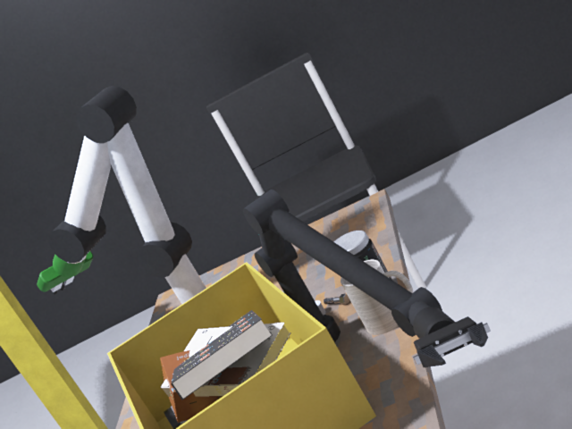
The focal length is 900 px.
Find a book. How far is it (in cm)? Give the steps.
Location: (219, 354)
Opposite edges: (172, 386), (262, 322)
Span in the image = sqrt((262 - 172)**2 + (386 - 322)**2) = 110 px
True span ~ 16.1 cm
Distance = focal length * true span / span in the image = 900 * 16.1 / 110 = 131.7 cm
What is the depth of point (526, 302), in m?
2.764
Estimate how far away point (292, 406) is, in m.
1.310
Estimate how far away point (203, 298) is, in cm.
165.4
